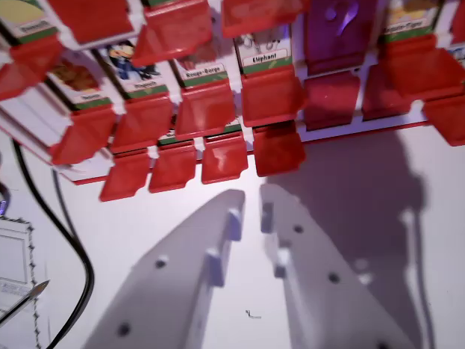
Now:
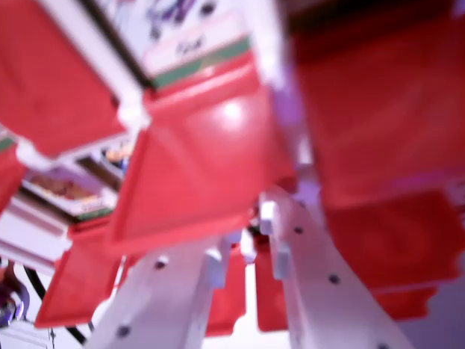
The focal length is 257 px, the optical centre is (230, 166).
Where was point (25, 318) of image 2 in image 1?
[4, 216]
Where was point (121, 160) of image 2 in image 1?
[118, 60]
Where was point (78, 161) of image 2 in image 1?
[92, 52]
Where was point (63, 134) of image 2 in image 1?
[93, 26]
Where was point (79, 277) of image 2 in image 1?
[84, 138]
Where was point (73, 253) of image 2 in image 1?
[74, 128]
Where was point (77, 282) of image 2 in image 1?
[83, 140]
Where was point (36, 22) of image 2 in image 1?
out of view
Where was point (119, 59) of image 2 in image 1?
out of view
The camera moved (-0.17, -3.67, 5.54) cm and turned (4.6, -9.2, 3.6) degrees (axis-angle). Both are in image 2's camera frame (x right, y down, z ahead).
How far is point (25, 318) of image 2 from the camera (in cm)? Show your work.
Same point in image 1: (4, 216)
Lens distortion: small
Without the rotation = (4, 216) rotated by (-4.6, 9.2, -3.6) degrees = (69, 242)
Shift in y = 242 - 318 = -76 px
Pixels from centre = 242 - 166 = 76 px
Depth = (focal length · move down - pixels from centre · move ahead) / shift = (257 · (-3.67) - 76 · 5.54) / (-76) = (-943.19 - 421.04) / (-76) = -1364.23 / (-76) = 18.0 cm
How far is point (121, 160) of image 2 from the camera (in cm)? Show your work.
Same point in image 1: (118, 60)
Lens distortion: small
Without the rotation = (118, 60) rotated by (-4.6, 9.2, -3.6) degrees = (161, 94)
Shift in y = 94 - 160 = -66 px
Pixels from centre = 94 - 166 = -72 px
Depth = (focal length · move down - pixels from centre · move ahead) / shift = (257 · (-3.67) - (-72) · 5.54) / (-66) = (-943.19 - (-398.88)) / (-66) = -544.31 / (-66) = 8.2 cm
